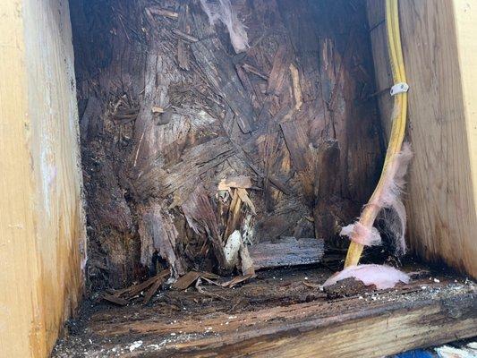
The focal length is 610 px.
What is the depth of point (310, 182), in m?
0.703
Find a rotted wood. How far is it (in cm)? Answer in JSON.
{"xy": [286, 252], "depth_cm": 68.1}
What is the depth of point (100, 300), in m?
0.612
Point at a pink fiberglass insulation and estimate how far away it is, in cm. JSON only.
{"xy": [388, 203], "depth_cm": 64.7}
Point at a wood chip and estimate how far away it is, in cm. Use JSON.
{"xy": [191, 279], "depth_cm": 64.3}
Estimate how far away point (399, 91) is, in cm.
63.8
